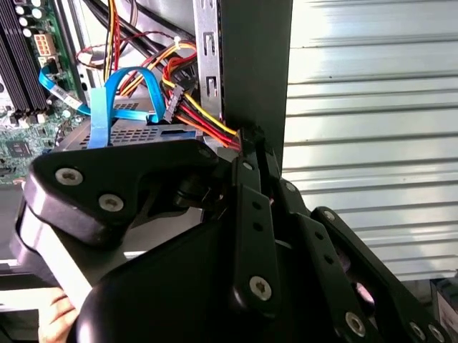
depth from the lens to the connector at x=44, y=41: 26.7 cm
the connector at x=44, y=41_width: 1.6 cm
